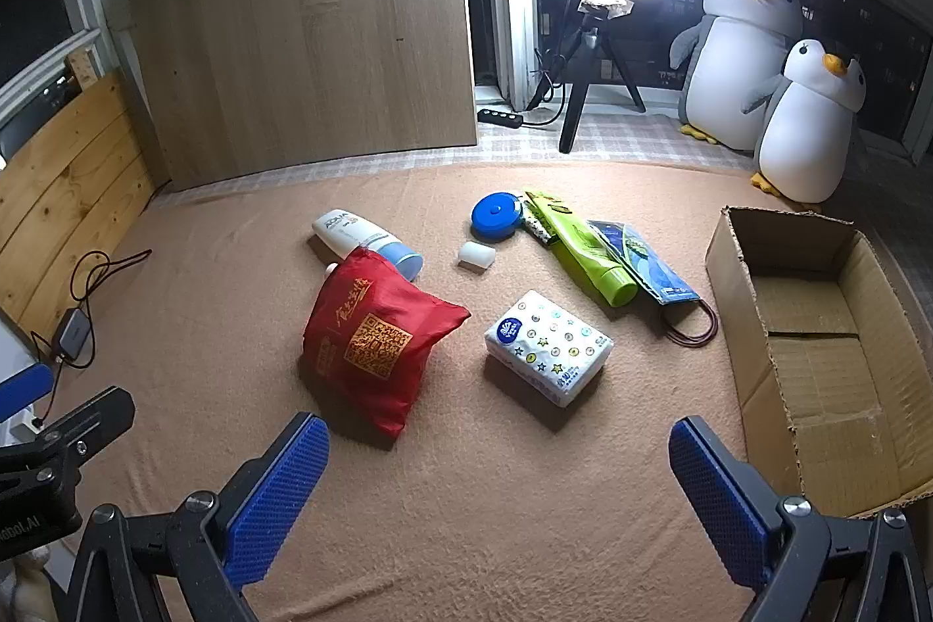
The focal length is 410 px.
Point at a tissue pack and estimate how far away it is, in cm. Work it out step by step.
Pixel: (547, 347)
Edge pixels: (505, 313), (592, 379)
Size in the image = sqrt((592 - 505)^2 + (379 - 313)^2) = 109 px
Physical size ≈ 7.5 cm
Depth = focal length * physical size / size in the image = 410 * 7.5 / 109 = 28.2 cm
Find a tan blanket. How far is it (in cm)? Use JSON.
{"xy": [495, 534], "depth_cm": 21.6}
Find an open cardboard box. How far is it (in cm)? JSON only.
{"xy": [823, 363], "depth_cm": 25.5}
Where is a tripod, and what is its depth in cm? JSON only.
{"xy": [587, 47], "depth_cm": 41.3}
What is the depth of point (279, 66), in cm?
41.7
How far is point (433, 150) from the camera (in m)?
0.496
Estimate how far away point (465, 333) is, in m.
0.310
